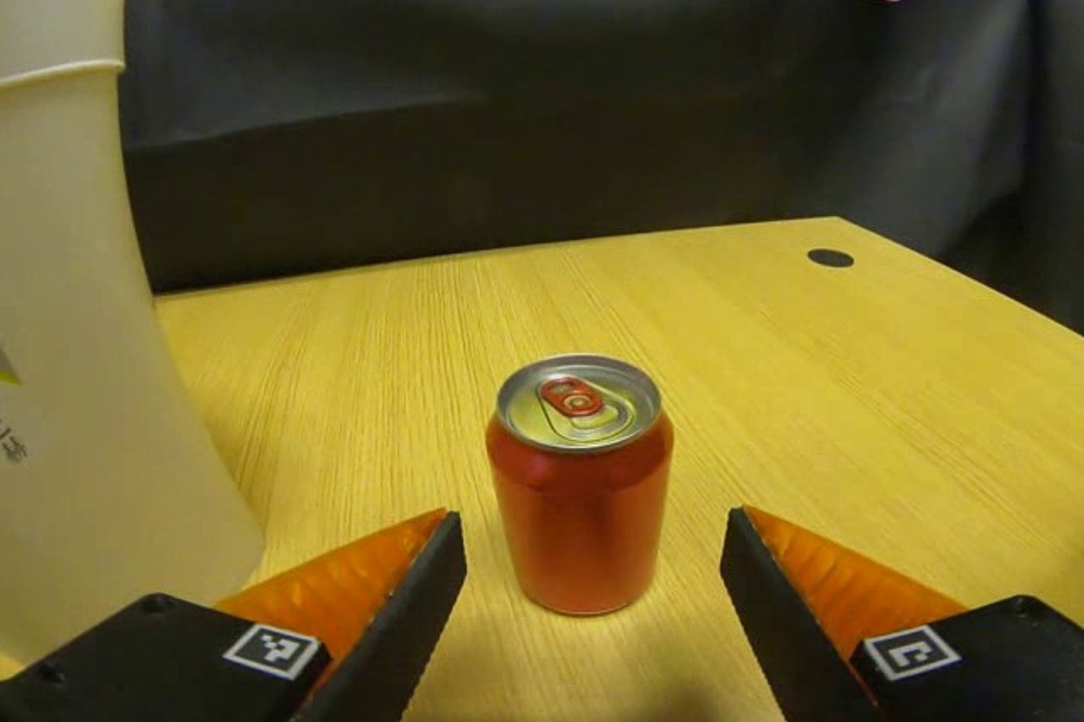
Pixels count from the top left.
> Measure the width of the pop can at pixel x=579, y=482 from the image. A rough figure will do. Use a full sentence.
The true width of the pop can at pixel x=579, y=482 is 5 centimetres.
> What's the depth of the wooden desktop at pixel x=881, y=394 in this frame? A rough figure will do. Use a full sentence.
The wooden desktop at pixel x=881, y=394 sits 33 centimetres from the camera.
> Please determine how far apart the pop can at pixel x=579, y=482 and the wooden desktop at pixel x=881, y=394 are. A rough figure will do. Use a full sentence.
The estimated distance from the wooden desktop at pixel x=881, y=394 to the pop can at pixel x=579, y=482 is 26 centimetres.
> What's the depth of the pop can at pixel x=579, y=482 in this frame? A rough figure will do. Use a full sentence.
The camera is separated from the pop can at pixel x=579, y=482 by 15 centimetres.
